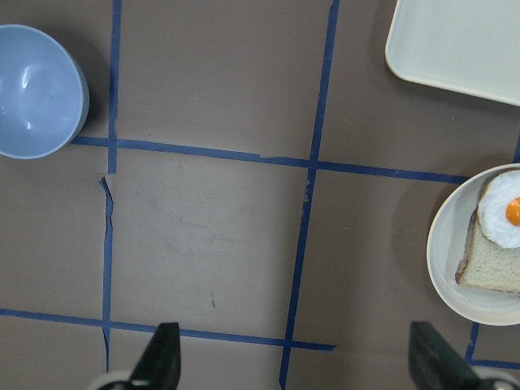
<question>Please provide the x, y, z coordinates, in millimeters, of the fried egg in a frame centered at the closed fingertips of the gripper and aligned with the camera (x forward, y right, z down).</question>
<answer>269, 258, -46</answer>
